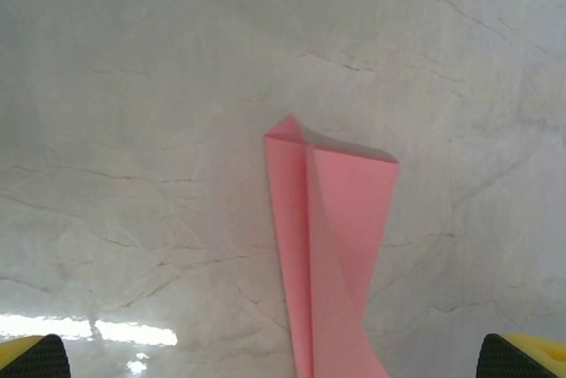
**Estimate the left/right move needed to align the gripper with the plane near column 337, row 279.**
Just about 31 millimetres to the right.

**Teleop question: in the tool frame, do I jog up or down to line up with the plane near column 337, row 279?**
It's down in the gripper's frame.

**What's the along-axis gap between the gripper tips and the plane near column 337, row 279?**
96 millimetres ahead.

